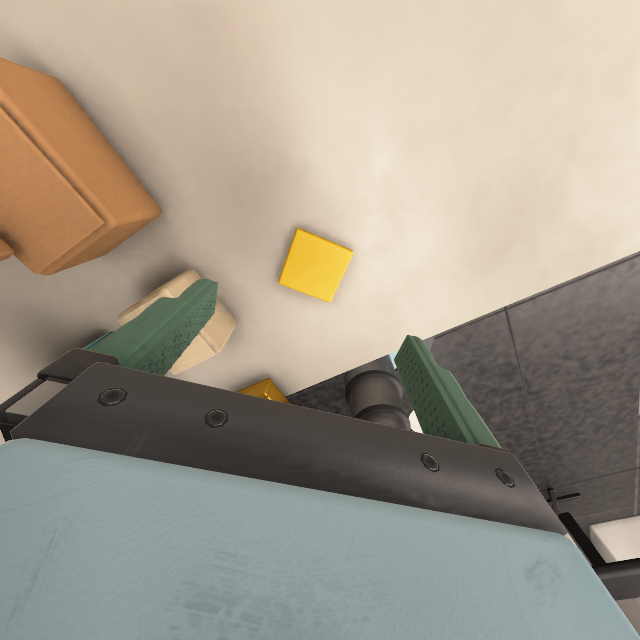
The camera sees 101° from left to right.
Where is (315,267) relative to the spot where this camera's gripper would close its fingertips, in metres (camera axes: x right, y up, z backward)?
(-0.001, 0.063, -0.152)

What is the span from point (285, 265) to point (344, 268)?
69mm

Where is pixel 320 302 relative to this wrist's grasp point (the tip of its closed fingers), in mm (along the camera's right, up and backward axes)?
(5, 25, -185)

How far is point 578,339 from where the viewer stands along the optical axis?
138.1 cm

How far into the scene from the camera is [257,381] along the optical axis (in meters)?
0.404

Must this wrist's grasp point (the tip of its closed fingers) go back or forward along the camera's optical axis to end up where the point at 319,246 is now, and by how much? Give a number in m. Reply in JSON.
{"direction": "forward", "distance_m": 0.140}

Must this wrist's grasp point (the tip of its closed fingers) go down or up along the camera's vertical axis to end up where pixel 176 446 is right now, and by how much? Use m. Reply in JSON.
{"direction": "down", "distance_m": 0.021}

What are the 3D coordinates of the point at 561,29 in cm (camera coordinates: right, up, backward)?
(19.8, 23.9, -21.4)

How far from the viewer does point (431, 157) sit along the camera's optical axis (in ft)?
0.849

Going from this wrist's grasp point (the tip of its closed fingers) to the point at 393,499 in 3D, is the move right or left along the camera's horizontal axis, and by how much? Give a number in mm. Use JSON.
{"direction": "right", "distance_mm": 19}

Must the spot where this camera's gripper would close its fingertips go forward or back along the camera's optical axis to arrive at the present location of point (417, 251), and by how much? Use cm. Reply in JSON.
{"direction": "forward", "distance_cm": 15.1}

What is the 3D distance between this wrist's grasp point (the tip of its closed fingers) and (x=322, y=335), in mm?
210

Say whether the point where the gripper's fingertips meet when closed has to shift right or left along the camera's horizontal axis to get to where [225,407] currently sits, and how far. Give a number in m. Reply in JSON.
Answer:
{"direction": "left", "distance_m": 0.017}

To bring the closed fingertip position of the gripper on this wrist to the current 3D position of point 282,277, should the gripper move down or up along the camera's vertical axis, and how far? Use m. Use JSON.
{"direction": "up", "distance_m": 0.053}

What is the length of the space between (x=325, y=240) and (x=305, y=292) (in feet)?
0.219

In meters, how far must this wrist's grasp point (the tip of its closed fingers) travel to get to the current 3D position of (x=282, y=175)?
0.193

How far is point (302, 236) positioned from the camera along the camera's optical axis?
288mm

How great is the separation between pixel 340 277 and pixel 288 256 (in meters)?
0.065

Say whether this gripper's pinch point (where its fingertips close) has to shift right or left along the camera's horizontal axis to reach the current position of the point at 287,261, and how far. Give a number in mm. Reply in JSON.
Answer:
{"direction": "left", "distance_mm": 33}

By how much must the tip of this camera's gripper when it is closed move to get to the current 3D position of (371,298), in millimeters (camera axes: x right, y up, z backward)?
(70, 30, -181)
